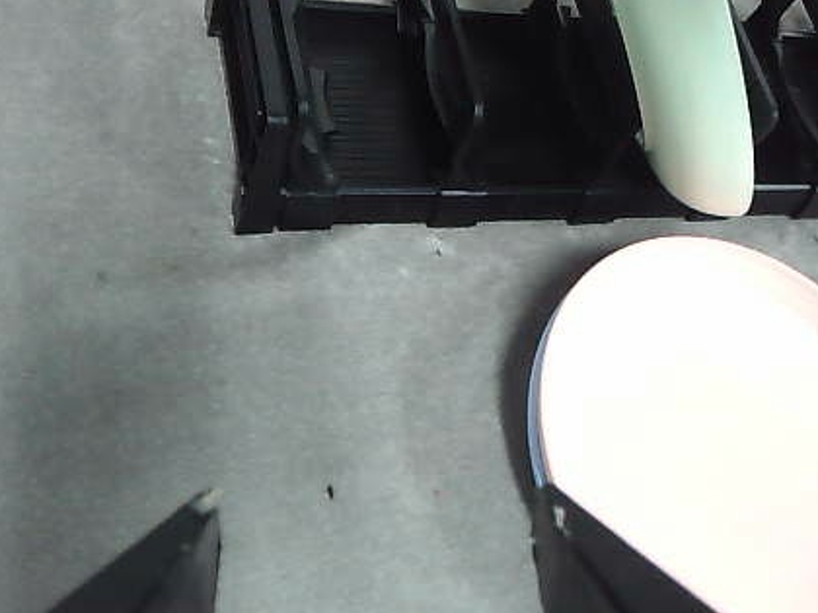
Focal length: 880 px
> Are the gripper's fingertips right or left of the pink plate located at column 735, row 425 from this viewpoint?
left
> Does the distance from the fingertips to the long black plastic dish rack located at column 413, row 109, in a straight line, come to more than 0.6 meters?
nope
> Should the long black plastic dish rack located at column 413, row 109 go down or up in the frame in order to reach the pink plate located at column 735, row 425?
down
